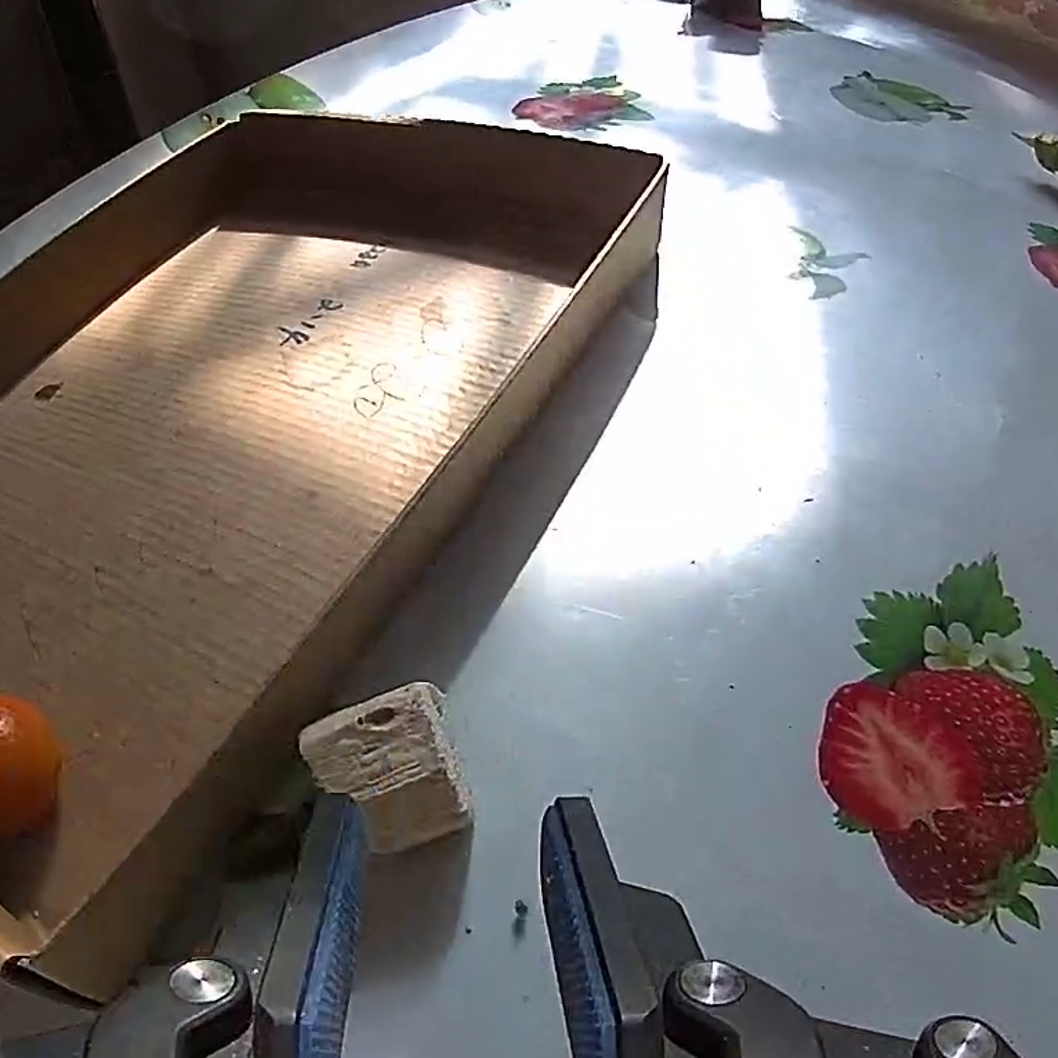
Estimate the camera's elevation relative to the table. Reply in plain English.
The camera is at 16.3 cm.
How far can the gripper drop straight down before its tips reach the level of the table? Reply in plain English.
The tips are 3.8 cm up.
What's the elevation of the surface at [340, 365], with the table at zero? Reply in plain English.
It's 0.0 cm up.
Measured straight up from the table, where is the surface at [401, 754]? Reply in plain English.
Its height is 2.8 cm.
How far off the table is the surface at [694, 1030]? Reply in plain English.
Its height is 7.7 cm.
